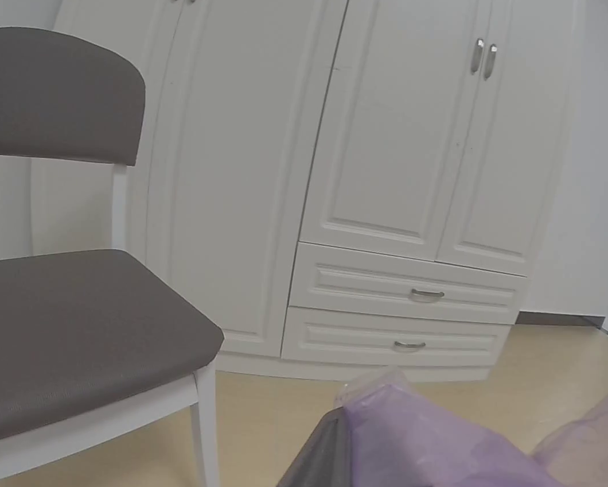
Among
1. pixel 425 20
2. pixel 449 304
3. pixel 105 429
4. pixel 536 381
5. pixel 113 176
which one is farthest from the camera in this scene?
pixel 536 381

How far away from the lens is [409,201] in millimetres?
754

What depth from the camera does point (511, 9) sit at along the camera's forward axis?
2.001ft

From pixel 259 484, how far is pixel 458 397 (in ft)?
2.331

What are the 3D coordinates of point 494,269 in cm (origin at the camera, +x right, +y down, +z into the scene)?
(59.4, 7.6, 81.3)

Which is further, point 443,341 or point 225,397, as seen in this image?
point 443,341

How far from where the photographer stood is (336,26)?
636mm

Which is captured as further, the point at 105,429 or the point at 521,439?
the point at 521,439

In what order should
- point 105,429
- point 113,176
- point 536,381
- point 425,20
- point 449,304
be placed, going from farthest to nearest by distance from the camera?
point 536,381
point 449,304
point 425,20
point 113,176
point 105,429

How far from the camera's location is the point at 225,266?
779 millimetres

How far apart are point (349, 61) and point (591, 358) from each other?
1925mm

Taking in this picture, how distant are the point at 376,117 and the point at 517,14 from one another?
0.580m

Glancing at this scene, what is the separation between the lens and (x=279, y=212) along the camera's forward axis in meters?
0.749

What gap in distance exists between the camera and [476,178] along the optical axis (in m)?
0.744

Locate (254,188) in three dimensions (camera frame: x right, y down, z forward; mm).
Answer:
(-123, -136, 733)

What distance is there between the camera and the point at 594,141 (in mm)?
1235

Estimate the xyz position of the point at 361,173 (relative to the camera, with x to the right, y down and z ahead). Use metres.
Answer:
(0.141, -0.177, 0.733)

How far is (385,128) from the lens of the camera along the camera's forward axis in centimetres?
70.5

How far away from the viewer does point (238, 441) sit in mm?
628

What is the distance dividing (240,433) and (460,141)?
3.121 feet

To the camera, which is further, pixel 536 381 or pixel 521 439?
pixel 536 381

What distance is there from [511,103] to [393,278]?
0.628 metres

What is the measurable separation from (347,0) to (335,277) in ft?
2.359
